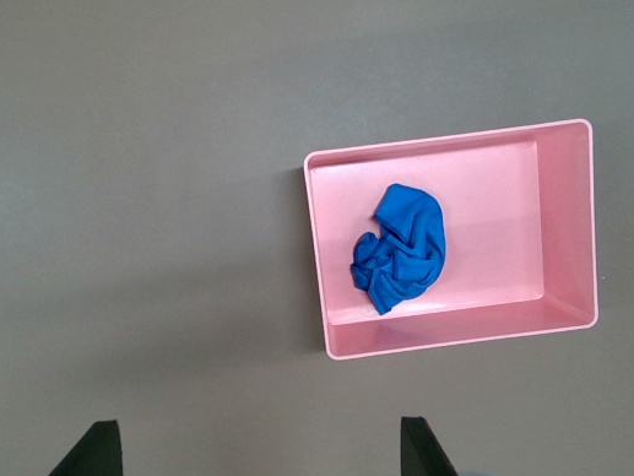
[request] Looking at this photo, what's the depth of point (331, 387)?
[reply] That's 66.0 cm.
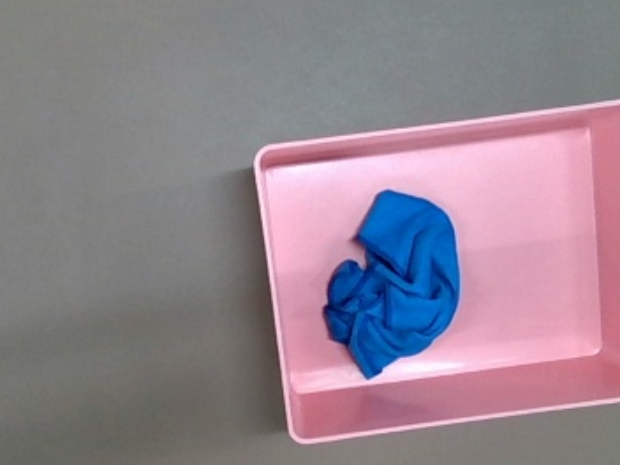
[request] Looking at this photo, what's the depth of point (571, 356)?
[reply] That's 66.6 cm.
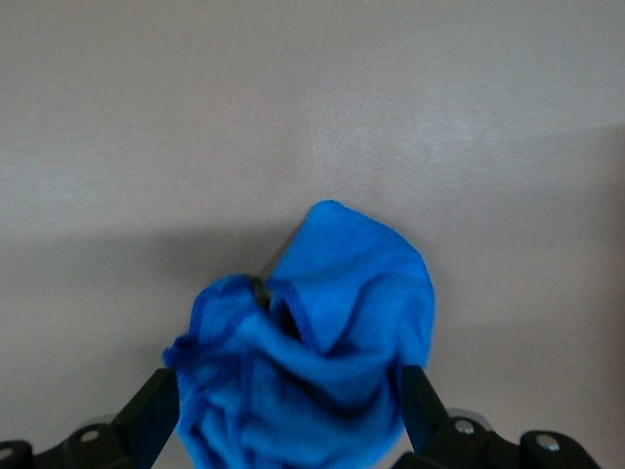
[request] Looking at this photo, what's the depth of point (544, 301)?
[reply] That's 17.9 cm.
